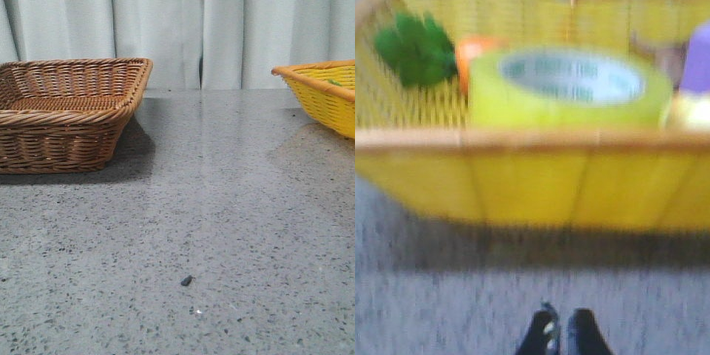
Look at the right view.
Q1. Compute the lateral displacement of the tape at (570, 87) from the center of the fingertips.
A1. 1 cm right

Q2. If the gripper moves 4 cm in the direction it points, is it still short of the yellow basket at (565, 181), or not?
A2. yep

